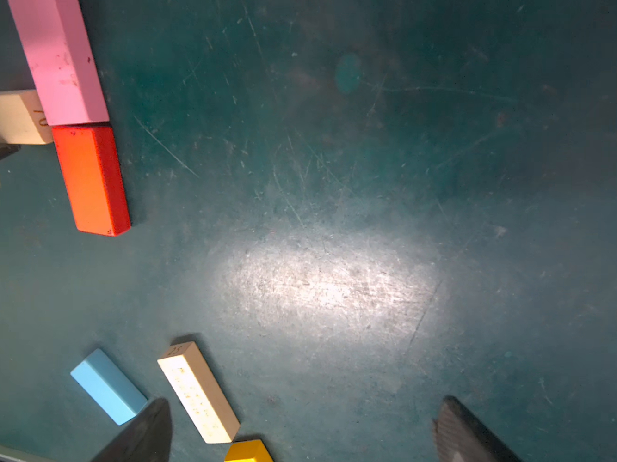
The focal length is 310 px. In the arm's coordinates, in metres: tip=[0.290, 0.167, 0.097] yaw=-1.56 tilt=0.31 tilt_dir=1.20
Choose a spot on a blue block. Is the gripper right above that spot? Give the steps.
Blue block: pixel (97, 374)
Spot straight below the gripper: (340, 282)
Gap right in the picture ≈ -0.186 m
Gap up in the picture ≈ -0.096 m
Picture right, in the arm's axes = (cos(yaw), sin(yaw)) = (cos(-1.56), sin(-1.56)) = (0.011, -1.000)
Picture up, in the arm's axes = (-sin(yaw), cos(yaw)) = (1.000, 0.011)
Move = gap right × picture right + gap up × picture up = -0.186 × (0.011, -1.000) + (-0.096) × (1.000, 0.011) = (-0.098, 0.185) m
Target = tip + move = (0.290, 0.167) + (-0.098, 0.185) = (0.192, 0.352) m
Distance to move = √((-0.098)² + 0.185²) = 0.209 m
Lined up (within 0.02 m)? 0.209 ≥ 0.02, so no
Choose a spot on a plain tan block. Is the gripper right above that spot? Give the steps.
Plain tan block: pixel (4, 116)
Spot straight below the gripper: (340, 282)
Gap right in the picture ≈ -0.184 m
Gap up in the picture ≈ 0.083 m
Picture right, in the arm's axes = (cos(yaw), sin(yaw)) = (cos(-1.56), sin(-1.56)) = (0.011, -1.000)
Picture up, in the arm's axes = (-sin(yaw), cos(yaw)) = (1.000, 0.011)
Move = gap right × picture right + gap up × picture up = -0.184 × (0.011, -1.000) + 0.083 × (1.000, 0.011) = (0.081, 0.185) m
Target = tip + move = (0.290, 0.167) + (0.081, 0.185) = (0.371, 0.352) m
Distance to move = √(0.081² + 0.185²) = 0.202 m
Lined up (within 0.02 m)? 0.202 ≥ 0.02, so no
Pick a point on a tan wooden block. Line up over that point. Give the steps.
Tan wooden block: pixel (183, 365)
Spot straight below the gripper: (340, 282)
Gap right in the picture ≈ -0.103 m
Gap up in the picture ≈ -0.067 m
Picture right, in the arm's axes = (cos(yaw), sin(yaw)) = (cos(-1.56), sin(-1.56)) = (0.011, -1.000)
Picture up, in the arm's axes = (-sin(yaw), cos(yaw)) = (1.000, 0.011)
Move = gap right × picture right + gap up × picture up = -0.103 × (0.011, -1.000) + (-0.067) × (1.000, 0.011) = (-0.068, 0.102) m
Target = tip + move = (0.290, 0.167) + (-0.068, 0.102) = (0.222, 0.269) m
Distance to move = √((-0.068)² + 0.102²) = 0.123 m
Already lined up (within 0.02 m)? 0.123 ≥ 0.02, so no
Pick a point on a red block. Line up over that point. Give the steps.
Red block: pixel (84, 143)
Spot straight below the gripper: (340, 282)
Gap right in the picture ≈ -0.143 m
Gap up in the picture ≈ 0.070 m
Picture right, in the arm's axes = (cos(yaw), sin(yaw)) = (cos(-1.56), sin(-1.56)) = (0.011, -1.000)
Picture up, in the arm's axes = (-sin(yaw), cos(yaw)) = (1.000, 0.011)
Move = gap right × picture right + gap up × picture up = -0.143 × (0.011, -1.000) + 0.070 × (1.000, 0.011) = (0.068, 0.144) m
Target = tip + move = (0.290, 0.167) + (0.068, 0.144) = (0.358, 0.311) m
Distance to move = √(0.068² + 0.144²) = 0.159 m
Already lined up (within 0.02 m)? 0.159 ≥ 0.02, so no
